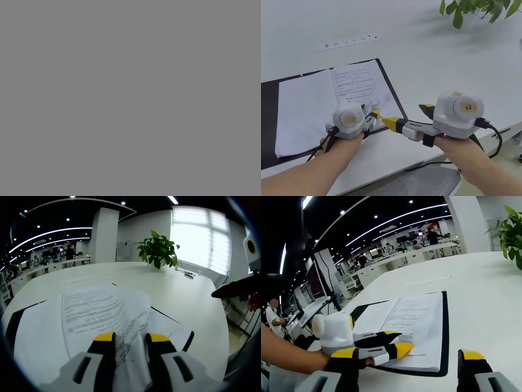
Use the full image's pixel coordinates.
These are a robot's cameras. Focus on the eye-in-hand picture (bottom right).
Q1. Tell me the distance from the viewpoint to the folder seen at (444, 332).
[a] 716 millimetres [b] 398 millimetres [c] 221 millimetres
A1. c

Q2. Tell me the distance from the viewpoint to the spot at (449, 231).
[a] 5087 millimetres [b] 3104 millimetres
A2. a

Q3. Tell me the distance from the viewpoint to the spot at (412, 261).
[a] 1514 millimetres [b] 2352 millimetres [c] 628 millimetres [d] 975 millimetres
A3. b

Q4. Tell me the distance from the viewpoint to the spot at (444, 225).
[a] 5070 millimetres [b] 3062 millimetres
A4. a

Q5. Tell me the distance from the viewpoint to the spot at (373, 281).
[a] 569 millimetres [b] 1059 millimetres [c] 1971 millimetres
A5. b

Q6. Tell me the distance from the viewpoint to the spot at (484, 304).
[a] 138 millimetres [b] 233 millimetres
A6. b

